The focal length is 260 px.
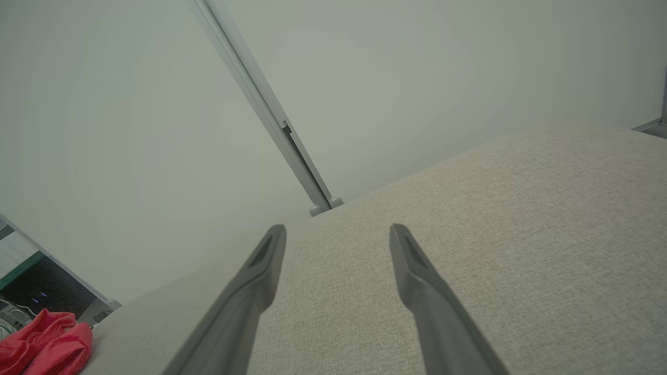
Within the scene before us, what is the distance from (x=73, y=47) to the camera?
1.945ft

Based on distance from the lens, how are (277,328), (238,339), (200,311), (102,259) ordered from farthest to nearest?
(102,259) > (200,311) > (277,328) > (238,339)

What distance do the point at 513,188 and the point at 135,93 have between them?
84.6 cm

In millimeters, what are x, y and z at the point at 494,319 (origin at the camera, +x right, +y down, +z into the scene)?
(120, 83, 187)

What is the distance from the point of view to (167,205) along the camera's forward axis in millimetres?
811

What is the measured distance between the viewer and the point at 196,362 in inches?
2.15

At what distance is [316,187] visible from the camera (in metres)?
0.790

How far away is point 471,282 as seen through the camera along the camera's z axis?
0.219m

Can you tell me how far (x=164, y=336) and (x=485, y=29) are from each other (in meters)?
0.863

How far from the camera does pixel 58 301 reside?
152.8 cm

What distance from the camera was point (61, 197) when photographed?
793mm

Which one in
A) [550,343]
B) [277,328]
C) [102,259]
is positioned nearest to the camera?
[550,343]

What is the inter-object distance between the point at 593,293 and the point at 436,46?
24.10 inches

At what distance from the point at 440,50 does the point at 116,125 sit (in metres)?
0.861

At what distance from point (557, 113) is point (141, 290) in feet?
4.922

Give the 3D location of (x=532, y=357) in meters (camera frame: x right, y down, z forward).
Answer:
(0.127, 0.095, 0.159)

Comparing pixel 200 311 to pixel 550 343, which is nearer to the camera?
pixel 550 343

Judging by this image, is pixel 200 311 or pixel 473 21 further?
pixel 473 21

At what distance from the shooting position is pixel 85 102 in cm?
65.5

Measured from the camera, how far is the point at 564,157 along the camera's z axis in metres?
0.296

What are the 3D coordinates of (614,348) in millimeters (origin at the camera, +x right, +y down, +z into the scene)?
(167, 83, 142)

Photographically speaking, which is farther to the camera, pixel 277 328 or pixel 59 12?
pixel 59 12

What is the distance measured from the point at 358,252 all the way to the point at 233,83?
1.858 ft
